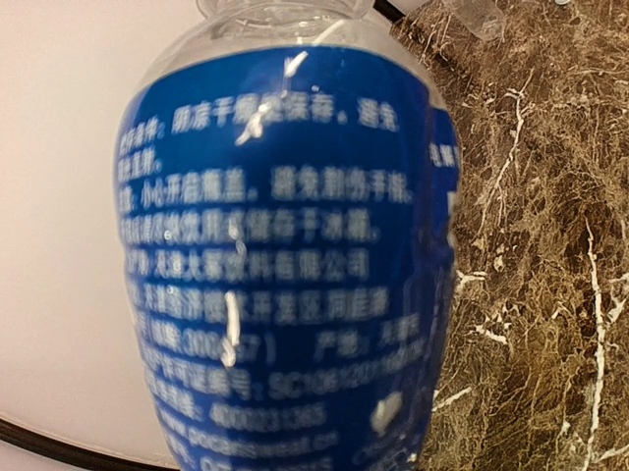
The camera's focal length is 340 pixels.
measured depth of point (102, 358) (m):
0.480
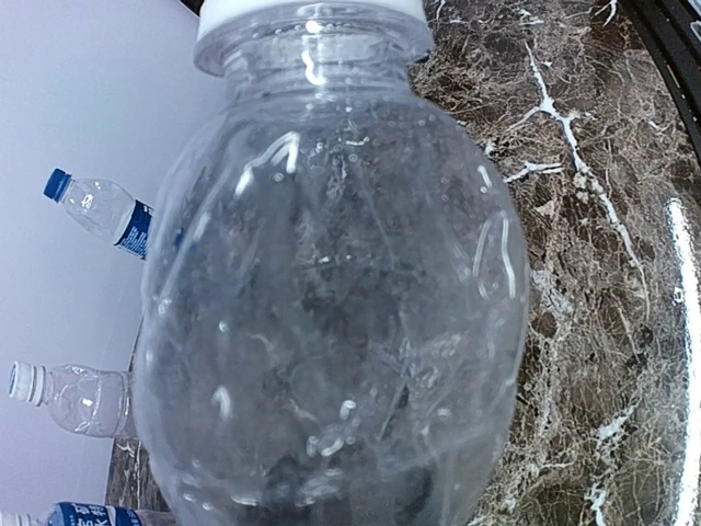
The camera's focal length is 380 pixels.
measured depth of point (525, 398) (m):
0.202
